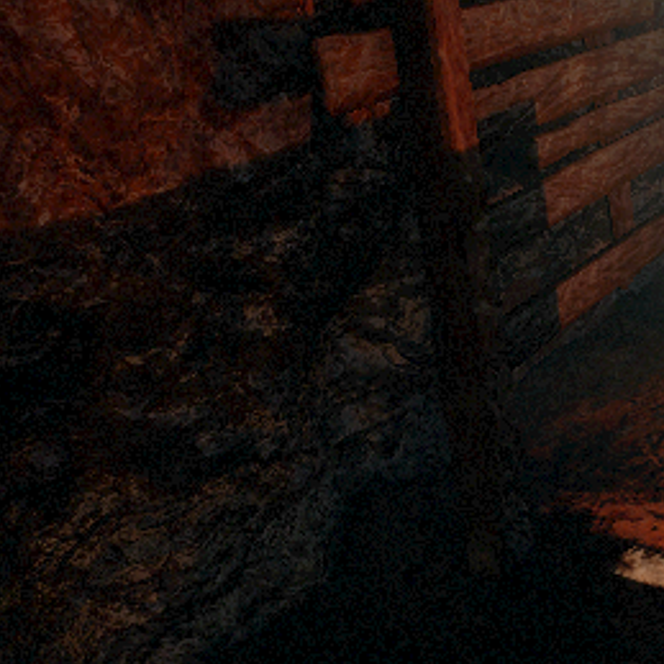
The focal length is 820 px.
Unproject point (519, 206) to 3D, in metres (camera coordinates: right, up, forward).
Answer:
(0.85, 0.56, 3.75)

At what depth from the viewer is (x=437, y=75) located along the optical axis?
296 centimetres

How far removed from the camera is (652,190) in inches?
242

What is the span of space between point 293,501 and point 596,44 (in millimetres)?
2772

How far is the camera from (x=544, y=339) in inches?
158

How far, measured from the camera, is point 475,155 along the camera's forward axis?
3.10 meters

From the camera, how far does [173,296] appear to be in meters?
3.04

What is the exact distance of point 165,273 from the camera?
2.98 metres

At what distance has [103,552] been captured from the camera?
329 cm

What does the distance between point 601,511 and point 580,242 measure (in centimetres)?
225

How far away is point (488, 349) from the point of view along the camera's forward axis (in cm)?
334

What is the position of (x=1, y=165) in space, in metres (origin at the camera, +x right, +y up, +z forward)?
(-0.98, 0.49, 2.52)

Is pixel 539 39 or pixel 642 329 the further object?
pixel 642 329

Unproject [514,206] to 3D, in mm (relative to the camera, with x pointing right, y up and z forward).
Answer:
(824, 556, 3722)

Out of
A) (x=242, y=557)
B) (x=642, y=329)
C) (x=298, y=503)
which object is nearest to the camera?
(x=242, y=557)

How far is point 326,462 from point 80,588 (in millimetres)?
1373

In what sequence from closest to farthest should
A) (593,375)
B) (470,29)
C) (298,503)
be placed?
(470,29)
(298,503)
(593,375)

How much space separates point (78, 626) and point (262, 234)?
5.66 feet

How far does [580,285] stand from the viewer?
4228 mm

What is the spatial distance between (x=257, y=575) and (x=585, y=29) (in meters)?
3.02

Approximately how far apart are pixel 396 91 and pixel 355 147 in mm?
562

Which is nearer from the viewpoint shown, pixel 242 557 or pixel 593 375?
pixel 242 557

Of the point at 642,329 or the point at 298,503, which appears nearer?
the point at 298,503
